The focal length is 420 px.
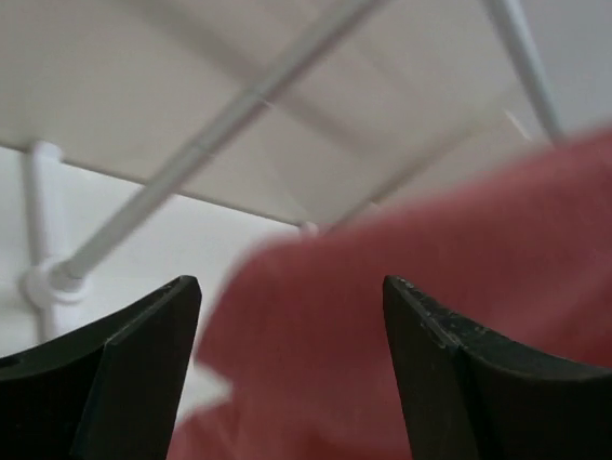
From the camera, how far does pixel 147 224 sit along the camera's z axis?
0.594 meters

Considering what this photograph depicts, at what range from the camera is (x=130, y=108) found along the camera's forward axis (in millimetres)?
517

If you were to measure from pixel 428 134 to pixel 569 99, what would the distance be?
398 mm

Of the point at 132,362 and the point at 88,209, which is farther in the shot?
the point at 88,209

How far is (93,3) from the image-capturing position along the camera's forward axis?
0.400 metres

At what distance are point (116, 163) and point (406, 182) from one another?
60.0 centimetres

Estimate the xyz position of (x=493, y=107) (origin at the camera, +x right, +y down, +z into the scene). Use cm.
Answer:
(37.5, -24.4, 84.7)

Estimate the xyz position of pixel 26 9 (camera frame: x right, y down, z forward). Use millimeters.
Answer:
(-253, -199, 381)

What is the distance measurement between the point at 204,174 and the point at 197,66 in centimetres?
20.2

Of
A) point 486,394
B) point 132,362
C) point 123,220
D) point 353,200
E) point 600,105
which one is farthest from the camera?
point 600,105

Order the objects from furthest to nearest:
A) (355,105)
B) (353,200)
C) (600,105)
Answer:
(600,105) → (353,200) → (355,105)

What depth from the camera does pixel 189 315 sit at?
0.459ft

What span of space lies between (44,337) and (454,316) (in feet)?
1.409

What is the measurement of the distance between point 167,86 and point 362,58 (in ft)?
0.900

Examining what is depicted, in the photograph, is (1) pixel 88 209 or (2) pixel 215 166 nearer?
(1) pixel 88 209

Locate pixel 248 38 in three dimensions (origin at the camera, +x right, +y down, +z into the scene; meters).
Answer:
(-0.068, -0.226, 0.501)

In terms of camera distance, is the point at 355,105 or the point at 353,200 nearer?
the point at 355,105

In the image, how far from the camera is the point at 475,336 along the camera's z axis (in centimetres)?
8.9

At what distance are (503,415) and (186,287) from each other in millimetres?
102

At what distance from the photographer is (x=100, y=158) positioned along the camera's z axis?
0.560 m

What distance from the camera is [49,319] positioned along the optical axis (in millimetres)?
406

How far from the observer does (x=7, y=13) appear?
379mm

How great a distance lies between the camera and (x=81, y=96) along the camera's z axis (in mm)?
477
